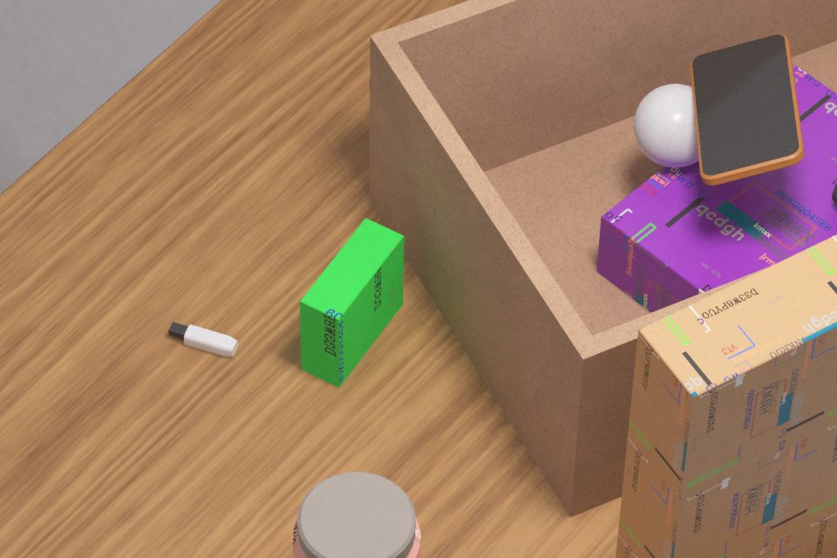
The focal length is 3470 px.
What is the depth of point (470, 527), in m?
2.260
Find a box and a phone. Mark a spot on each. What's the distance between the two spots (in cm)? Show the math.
Box: pixel (351, 302), depth ≈ 228.1 cm
Phone: pixel (745, 110), depth ≈ 229.9 cm
Offset in the image plane ≈ 29.0 cm
Depth offset = 229.9 - 228.1 = 1.8 cm
Straight-line distance = √(offset in the image plane² + depth offset²) = √(29.0² + 1.8²) = 29.1 cm
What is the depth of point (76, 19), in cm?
350.6
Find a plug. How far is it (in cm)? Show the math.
Pixel: (204, 339)
Opposite edges: (169, 329), (236, 349)
Span in the image = √((236 - 169)² + (349 - 329)²) = 70 px
Real span ≈ 4.8 cm
Depth = focal length · real span / span in the image = 3470 · 4.8 / 70 = 237.9 cm
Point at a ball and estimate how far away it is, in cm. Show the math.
Pixel: (668, 125)
Opposite edges: (660, 86), (668, 165)
Span in the image = √((668 - 660)² + (165 - 86)²) = 79 px
Real span ≈ 5.4 cm
Depth = focal length · real span / span in the image = 3470 · 5.4 / 79 = 237.2 cm
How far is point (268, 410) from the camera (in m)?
2.318
